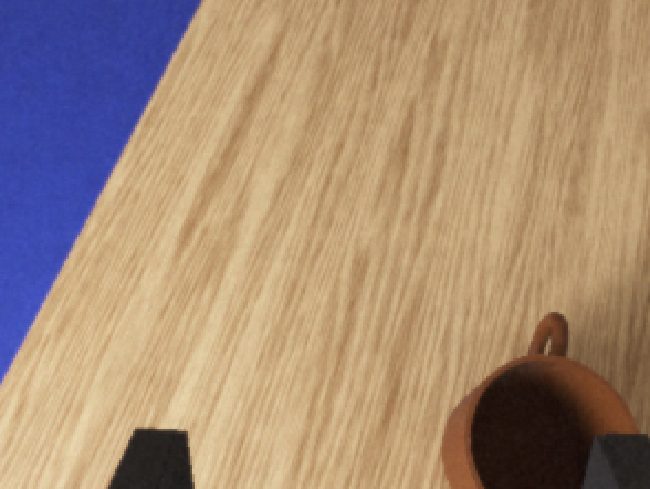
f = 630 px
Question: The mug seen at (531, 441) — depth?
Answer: 42.7 centimetres

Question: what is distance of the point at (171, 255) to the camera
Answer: 49.1 centimetres

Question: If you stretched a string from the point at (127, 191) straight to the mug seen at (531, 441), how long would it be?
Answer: 35.1 centimetres

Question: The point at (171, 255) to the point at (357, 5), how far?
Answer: 28.1 centimetres

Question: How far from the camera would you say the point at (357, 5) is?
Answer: 56.6 centimetres

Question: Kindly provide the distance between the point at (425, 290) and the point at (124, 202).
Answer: 24.5 centimetres

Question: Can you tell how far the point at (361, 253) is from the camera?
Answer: 48.3 centimetres

